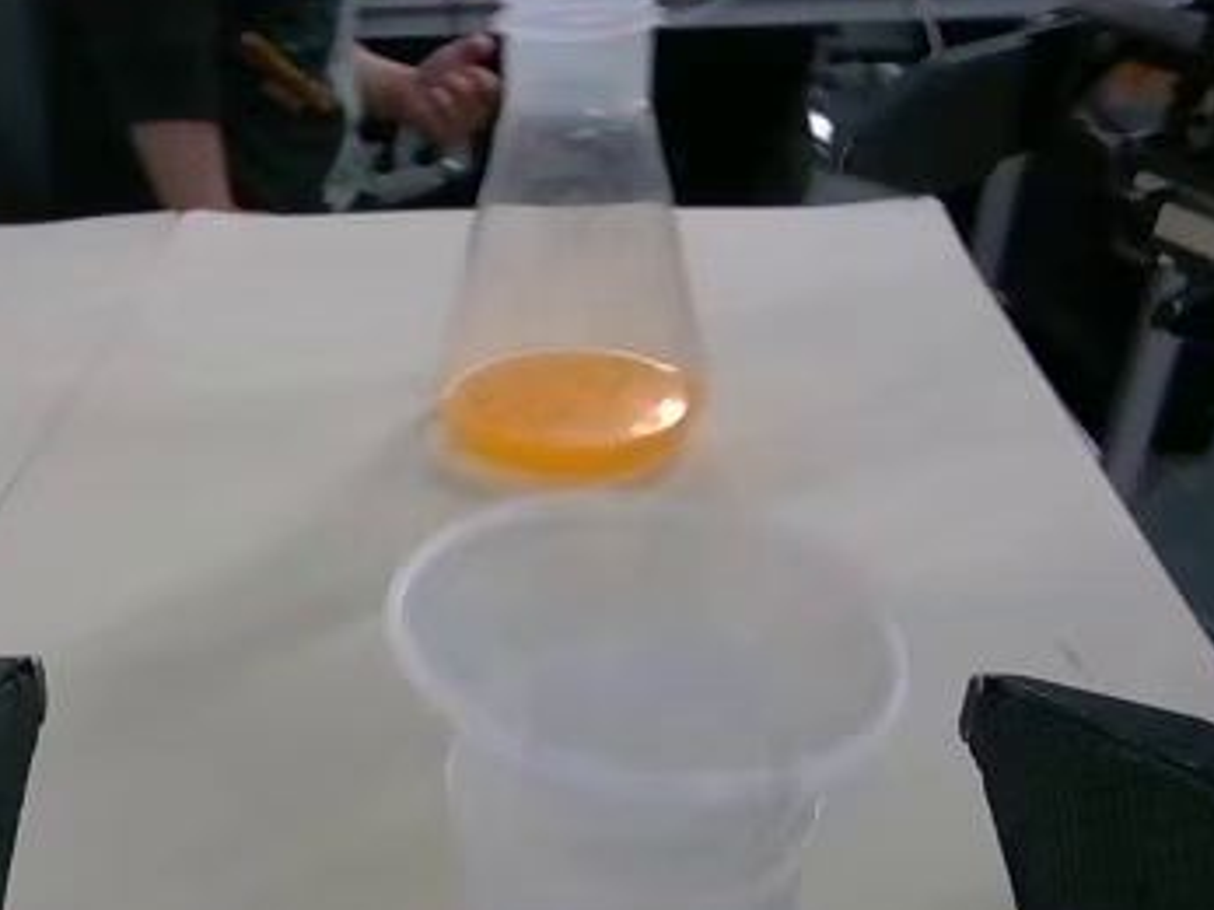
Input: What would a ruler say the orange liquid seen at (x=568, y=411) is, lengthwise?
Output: Around 9.1 centimeters.
